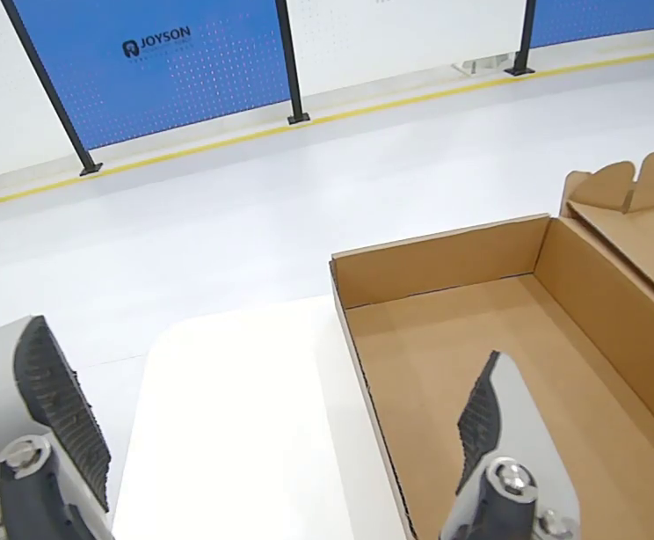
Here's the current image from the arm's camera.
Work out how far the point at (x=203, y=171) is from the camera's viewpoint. ~2.45 meters.
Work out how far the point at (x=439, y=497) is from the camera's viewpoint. ~0.28 meters.
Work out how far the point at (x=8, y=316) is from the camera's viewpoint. ~1.59 meters.
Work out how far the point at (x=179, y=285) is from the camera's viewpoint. ~1.65 meters.
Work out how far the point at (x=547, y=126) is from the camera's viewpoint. ~2.40 meters.
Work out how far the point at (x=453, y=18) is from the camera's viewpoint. ~2.80 meters.
